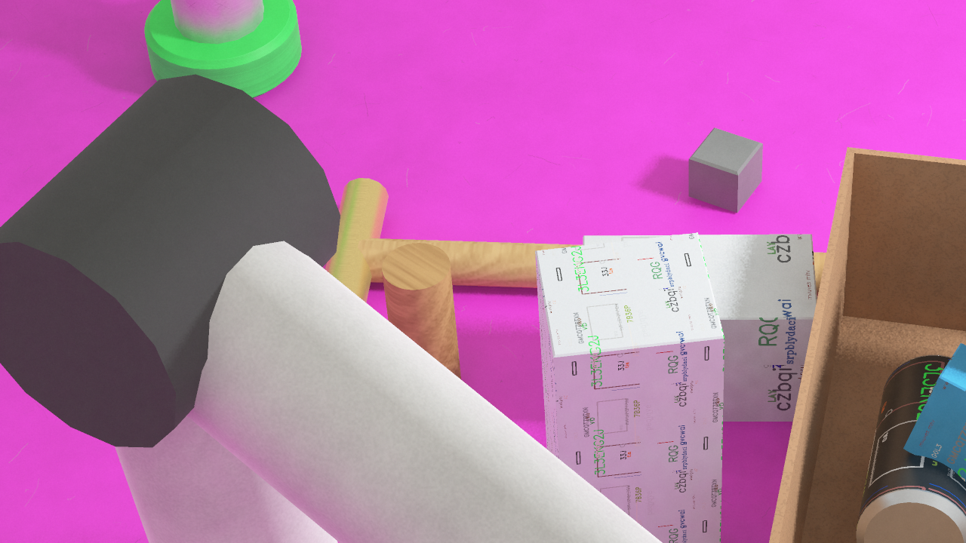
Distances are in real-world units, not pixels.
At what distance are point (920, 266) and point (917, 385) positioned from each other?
115 millimetres

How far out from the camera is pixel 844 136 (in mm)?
1355

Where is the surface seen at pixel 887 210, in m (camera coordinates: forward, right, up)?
(1.182, 0.211, 0.032)

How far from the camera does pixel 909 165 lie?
3.799 ft

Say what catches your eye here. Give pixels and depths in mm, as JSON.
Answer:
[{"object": "box", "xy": [637, 378], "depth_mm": 976}, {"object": "block", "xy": [725, 170], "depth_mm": 1293}]

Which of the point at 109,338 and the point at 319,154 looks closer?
the point at 109,338

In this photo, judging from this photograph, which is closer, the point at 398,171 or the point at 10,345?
the point at 10,345

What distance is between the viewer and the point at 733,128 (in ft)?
4.483

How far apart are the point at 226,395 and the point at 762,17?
1008 mm

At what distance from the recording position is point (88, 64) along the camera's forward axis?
1450 mm

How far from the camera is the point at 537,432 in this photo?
3.924ft

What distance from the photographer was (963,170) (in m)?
1.152

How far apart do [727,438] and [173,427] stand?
0.729 meters

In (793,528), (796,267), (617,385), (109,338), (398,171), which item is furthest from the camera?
(398,171)

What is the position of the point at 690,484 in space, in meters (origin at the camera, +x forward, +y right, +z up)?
(1.027, 0.094, -0.096)

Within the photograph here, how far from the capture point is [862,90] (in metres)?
1.385

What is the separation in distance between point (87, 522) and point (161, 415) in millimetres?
707

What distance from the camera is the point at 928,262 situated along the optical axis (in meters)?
1.200
